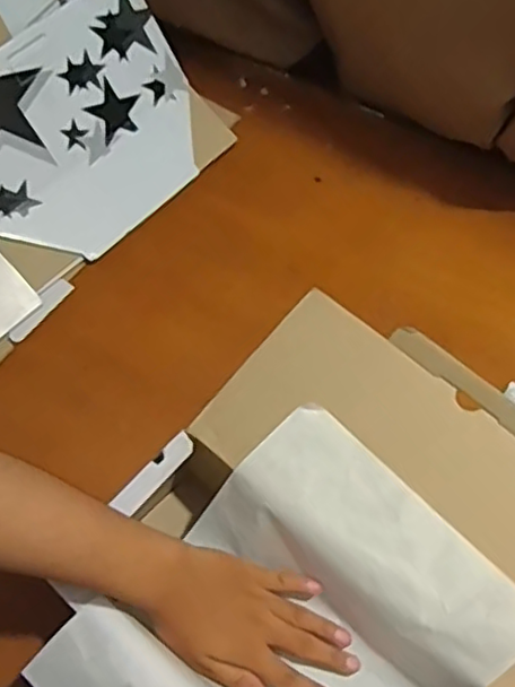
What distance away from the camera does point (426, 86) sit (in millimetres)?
769

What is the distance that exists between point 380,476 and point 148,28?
52.3 cm

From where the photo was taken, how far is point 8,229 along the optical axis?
0.666 metres

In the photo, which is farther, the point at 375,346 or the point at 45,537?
the point at 375,346

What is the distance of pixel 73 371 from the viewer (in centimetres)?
64.2

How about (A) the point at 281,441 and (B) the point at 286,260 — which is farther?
(B) the point at 286,260

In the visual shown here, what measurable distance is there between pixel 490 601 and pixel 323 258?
0.376 m

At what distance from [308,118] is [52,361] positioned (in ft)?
1.318

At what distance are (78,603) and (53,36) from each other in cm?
52.3

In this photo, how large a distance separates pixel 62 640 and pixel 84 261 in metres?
0.378

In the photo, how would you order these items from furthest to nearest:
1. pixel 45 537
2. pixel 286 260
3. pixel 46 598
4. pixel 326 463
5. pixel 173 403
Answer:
pixel 286 260 > pixel 173 403 > pixel 46 598 > pixel 326 463 > pixel 45 537

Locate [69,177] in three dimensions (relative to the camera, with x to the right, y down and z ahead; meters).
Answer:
(-0.186, -0.161, 0.703)

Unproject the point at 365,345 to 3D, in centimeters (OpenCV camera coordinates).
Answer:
(7.7, 0.2, 52.2)

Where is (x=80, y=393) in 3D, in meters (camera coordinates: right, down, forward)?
(-0.162, 0.046, 0.637)

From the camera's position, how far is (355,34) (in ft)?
2.544

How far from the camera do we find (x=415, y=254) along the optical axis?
0.737 metres

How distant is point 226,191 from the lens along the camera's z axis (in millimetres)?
744

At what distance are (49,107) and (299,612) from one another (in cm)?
51.1

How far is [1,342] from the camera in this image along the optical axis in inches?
25.24

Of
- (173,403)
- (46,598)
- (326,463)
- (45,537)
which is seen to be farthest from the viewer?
(173,403)

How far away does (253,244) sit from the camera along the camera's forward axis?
2.337 feet

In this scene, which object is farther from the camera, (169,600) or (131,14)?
(131,14)

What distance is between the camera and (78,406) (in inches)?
24.91
